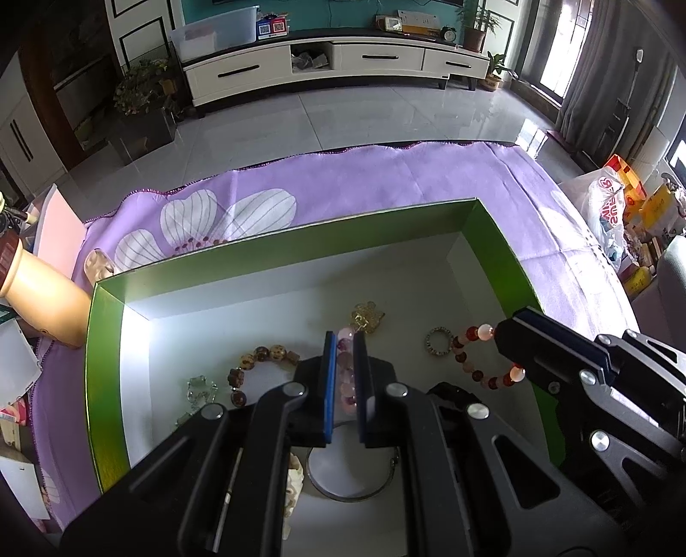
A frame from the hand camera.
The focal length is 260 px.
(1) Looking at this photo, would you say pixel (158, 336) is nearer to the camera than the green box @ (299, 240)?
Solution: No
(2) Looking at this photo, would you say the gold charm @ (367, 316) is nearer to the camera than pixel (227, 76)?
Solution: Yes
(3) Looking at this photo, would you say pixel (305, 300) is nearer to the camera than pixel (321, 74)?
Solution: Yes
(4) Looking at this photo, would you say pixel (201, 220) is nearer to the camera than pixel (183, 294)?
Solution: No
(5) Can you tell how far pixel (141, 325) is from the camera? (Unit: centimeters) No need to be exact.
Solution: The camera is 17 centimetres from pixel (141, 325).
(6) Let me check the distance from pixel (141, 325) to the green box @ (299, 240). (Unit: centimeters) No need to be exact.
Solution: Looks like 16 centimetres.
